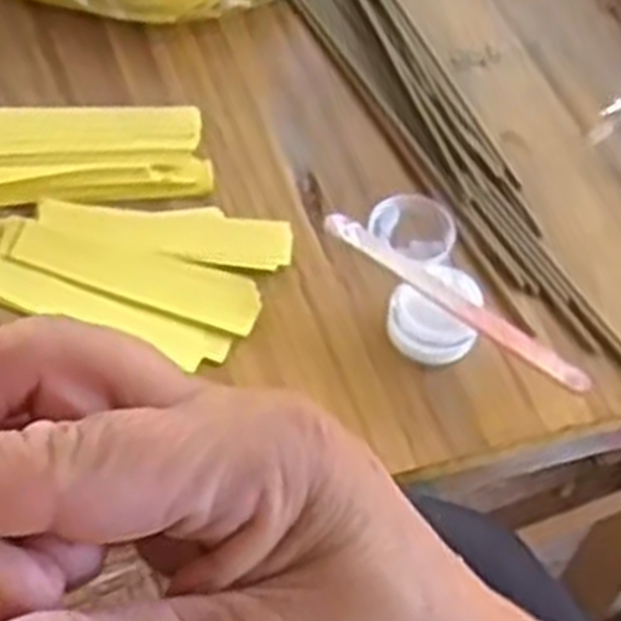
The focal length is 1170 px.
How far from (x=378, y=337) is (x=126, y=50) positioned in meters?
0.205

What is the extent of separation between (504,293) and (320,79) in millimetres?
146

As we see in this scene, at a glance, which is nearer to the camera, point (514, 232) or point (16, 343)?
point (16, 343)

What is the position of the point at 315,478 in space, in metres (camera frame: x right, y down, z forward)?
(0.001, 0.027, 0.190)

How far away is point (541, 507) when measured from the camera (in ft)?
2.250

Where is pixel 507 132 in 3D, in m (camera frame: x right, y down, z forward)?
(0.092, -0.085, 0.573)

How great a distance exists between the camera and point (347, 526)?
0.624ft

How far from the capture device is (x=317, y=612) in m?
0.185

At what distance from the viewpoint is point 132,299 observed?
50.0cm

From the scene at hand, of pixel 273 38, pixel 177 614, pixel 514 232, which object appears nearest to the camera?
pixel 177 614

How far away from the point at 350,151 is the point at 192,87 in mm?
85

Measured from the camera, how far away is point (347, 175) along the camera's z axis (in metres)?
0.553

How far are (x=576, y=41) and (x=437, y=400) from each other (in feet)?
0.744

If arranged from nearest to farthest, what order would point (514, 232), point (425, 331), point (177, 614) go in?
point (177, 614) < point (425, 331) < point (514, 232)

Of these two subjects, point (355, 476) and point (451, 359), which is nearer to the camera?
point (355, 476)

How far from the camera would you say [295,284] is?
51.2 cm

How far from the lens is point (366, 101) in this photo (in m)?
0.574

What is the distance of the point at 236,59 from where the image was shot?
0.586 metres

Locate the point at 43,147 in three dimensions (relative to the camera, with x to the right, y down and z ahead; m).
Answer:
(-0.123, -0.076, 0.530)

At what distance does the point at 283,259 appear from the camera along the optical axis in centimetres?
51.7

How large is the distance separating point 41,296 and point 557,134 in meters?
0.256

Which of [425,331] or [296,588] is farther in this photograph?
[425,331]

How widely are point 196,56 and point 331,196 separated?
0.107 meters
